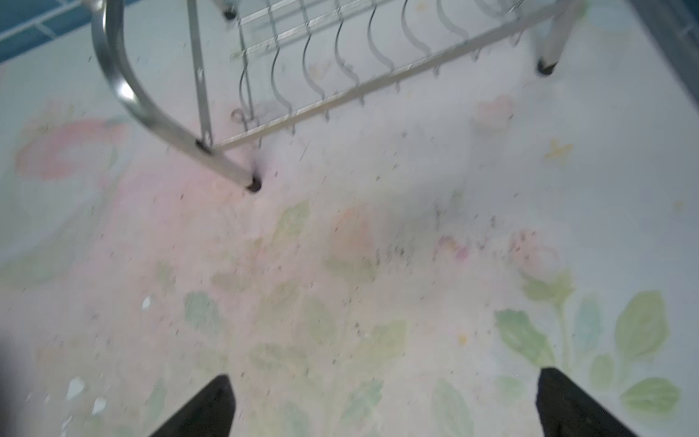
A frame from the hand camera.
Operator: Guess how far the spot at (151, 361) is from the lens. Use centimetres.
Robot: Approximately 32.2 centimetres.
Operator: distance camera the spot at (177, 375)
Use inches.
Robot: I'd estimate 12.2 inches.
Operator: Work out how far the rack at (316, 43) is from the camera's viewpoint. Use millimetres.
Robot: Estimated at 360 millimetres.
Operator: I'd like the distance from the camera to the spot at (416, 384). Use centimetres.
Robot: I'd say 24.9 centimetres.
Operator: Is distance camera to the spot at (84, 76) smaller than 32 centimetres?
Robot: Nope
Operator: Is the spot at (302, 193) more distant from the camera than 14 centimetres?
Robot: Yep
